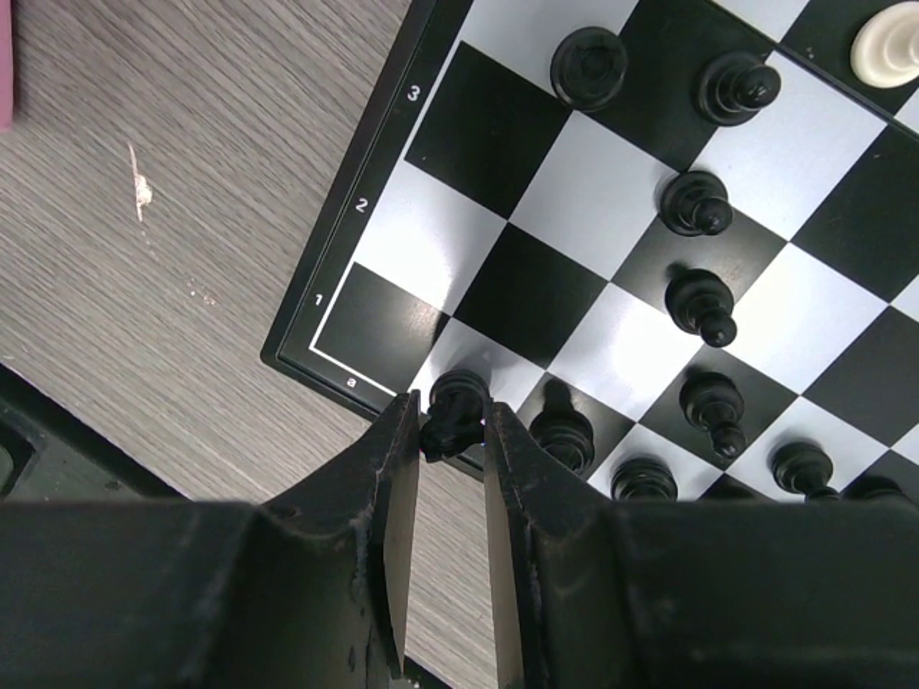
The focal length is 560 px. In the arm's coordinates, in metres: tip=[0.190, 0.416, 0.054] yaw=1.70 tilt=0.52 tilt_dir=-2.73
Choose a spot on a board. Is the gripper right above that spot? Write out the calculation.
Board: at (490, 240)
Spot straight below the gripper: (453, 404)
Error right in the image ≈ 0.007 m
Error up in the image ≈ 0.043 m
Image right, in the arm's axes = (cos(yaw), sin(yaw)) = (cos(1.70), sin(1.70)) = (-0.129, 0.992)
Image up, in the arm's axes = (-sin(yaw), cos(yaw)) = (-0.992, -0.129)
Move = error right × image right + error up × image up = 0.007 × (-0.129, 0.992) + 0.043 × (-0.992, -0.129) = (-0.044, 0.001) m
Target = tip + move = (0.190, 0.416) + (-0.044, 0.001) = (0.146, 0.417) m
Distance to move = √((-0.044)² + 0.001²) = 0.044 m
Lined up (within 0.02 m)? 0.044 ≥ 0.02, so no
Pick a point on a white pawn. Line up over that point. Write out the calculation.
White pawn: at (885, 49)
Spot straight below the gripper: (453, 404)
Error right in the image ≈ 0.088 m
Error up in the image ≈ 0.086 m
Image right, in the arm's axes = (cos(yaw), sin(yaw)) = (cos(1.70), sin(1.70)) = (-0.129, 0.992)
Image up, in the arm's axes = (-sin(yaw), cos(yaw)) = (-0.992, -0.129)
Move = error right × image right + error up × image up = 0.088 × (-0.129, 0.992) + 0.086 × (-0.992, -0.129) = (-0.097, 0.076) m
Target = tip + move = (0.190, 0.416) + (-0.097, 0.076) = (0.093, 0.492) m
Distance to move = √((-0.097)² + 0.076²) = 0.123 m
Lined up already (within 0.02 m)? 0.123 ≥ 0.02, so no
